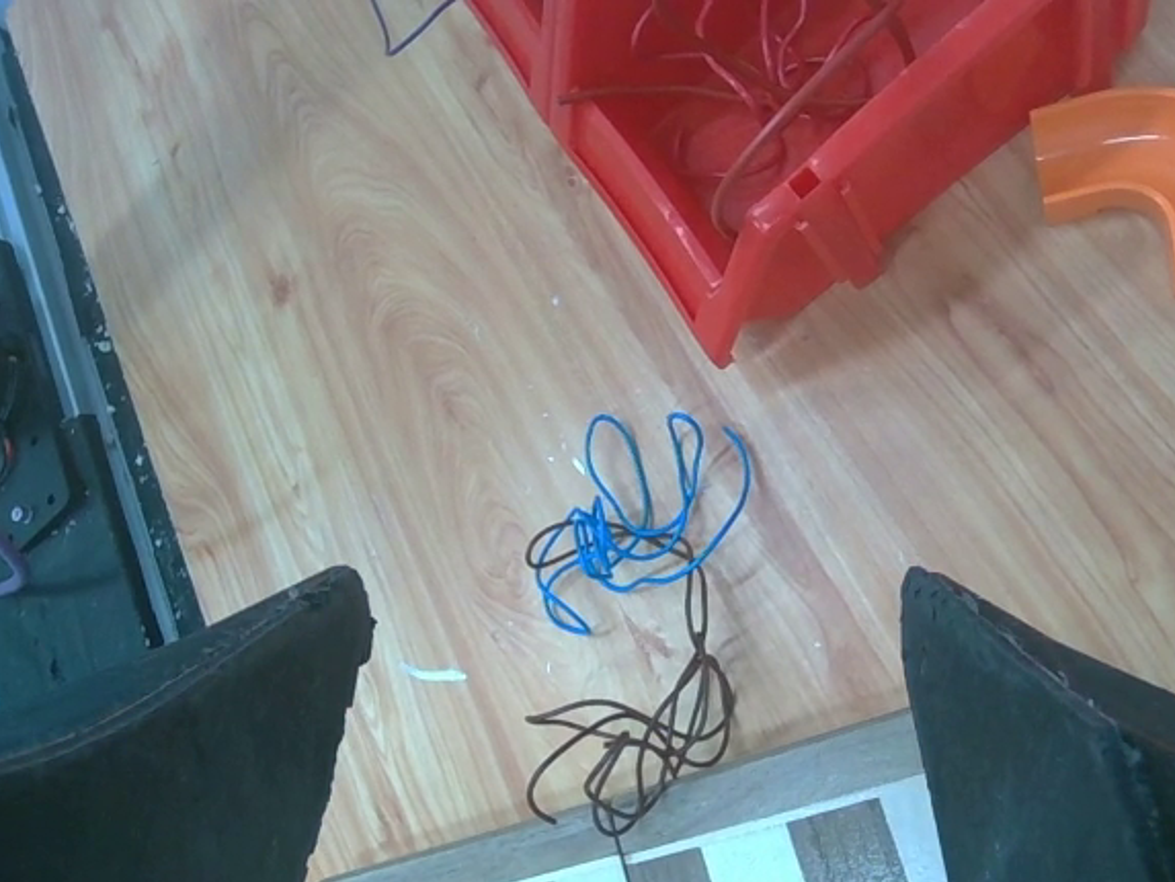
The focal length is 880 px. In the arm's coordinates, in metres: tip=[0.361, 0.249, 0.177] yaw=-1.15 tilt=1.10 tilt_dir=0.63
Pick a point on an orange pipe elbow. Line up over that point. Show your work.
Orange pipe elbow: at (1155, 152)
Going straight down, the gripper lands at: (833, 619)
Offset right in the picture ≈ 0.106 m
Offset up in the picture ≈ 0.134 m
Picture right, in the arm's axes = (cos(yaw), sin(yaw)) = (cos(-1.15), sin(-1.15)) = (0.408, -0.913)
Picture up, in the arm's axes = (-sin(yaw), cos(yaw)) = (0.913, 0.408)
Move = offset right * picture right + offset up * picture up = 0.106 * (0.408, -0.913) + 0.134 * (0.913, 0.408) = (0.166, -0.042) m
Goal = tip + move = (0.361, 0.249) + (0.166, -0.042) = (0.527, 0.207) m
Distance to move = sqrt(0.166^2 + (-0.042)^2) = 0.171 m
Lined up already (within 0.02 m)? 0.171 >= 0.02, so no
